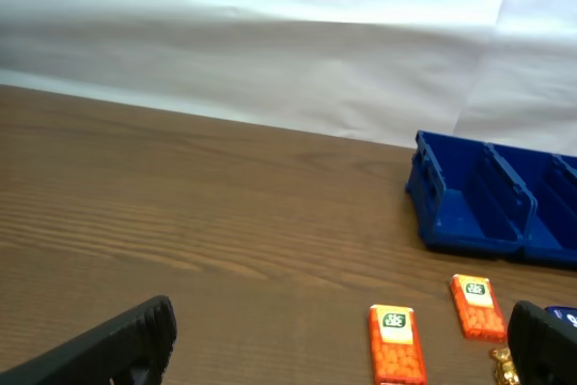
How long is a straight line from the fingertips to the gold candy at <499, 353>?
(1) 164 millimetres
(2) 253 millimetres
=> (2) 253 millimetres
Say how the jaws should travel, in their own frame, to arrive at the orange box at <395, 342>.
(1) 40 millimetres to the right, 149 millimetres down and 120 millimetres forward
(2) 40 millimetres to the left, 149 millimetres down and 120 millimetres forward
(3) 40 millimetres to the left, 149 millimetres up and 120 millimetres forward
(4) 40 millimetres to the right, 149 millimetres up and 120 millimetres forward
=> (1) 40 millimetres to the right, 149 millimetres down and 120 millimetres forward
sideways offset the blue three-bin tray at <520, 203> vs gripper
(1) 183 millimetres to the right
(2) 183 millimetres to the left
=> (1) 183 millimetres to the right
how much further forward from the fingertips to the blue three-bin tray
(1) 268 millimetres
(2) 555 millimetres
=> (1) 268 millimetres
